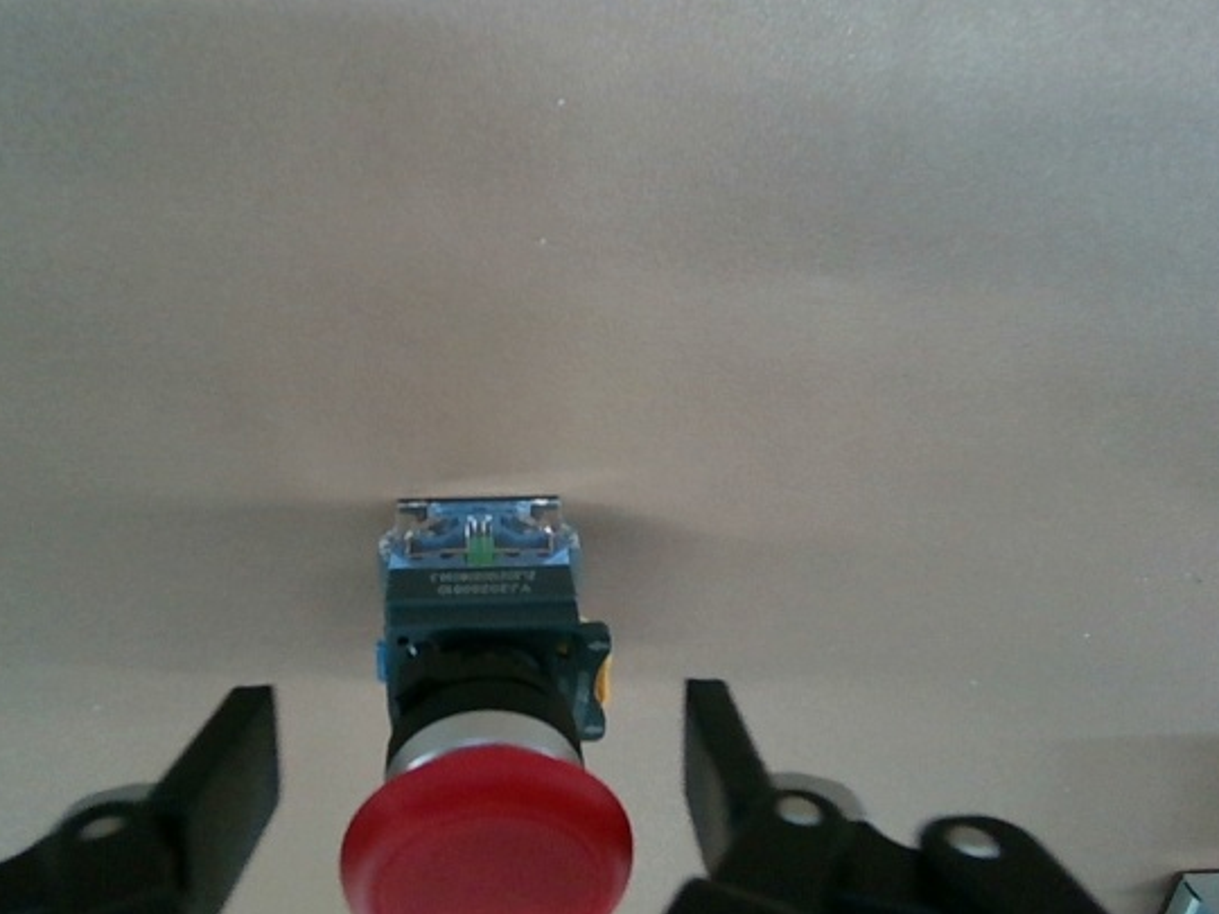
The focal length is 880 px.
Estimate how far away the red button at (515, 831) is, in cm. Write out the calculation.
Actual span ≈ 3.6 cm
Edge pixels: (348, 831), (630, 831)
Span in the image = 630 - 348 = 282 px
Distance from the camera = focal length * actual span / span in the image = 880 * 3.6 / 282 = 11.2 cm
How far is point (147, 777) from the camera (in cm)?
19.9
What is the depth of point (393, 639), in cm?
14.1
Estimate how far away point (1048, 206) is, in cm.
16.3
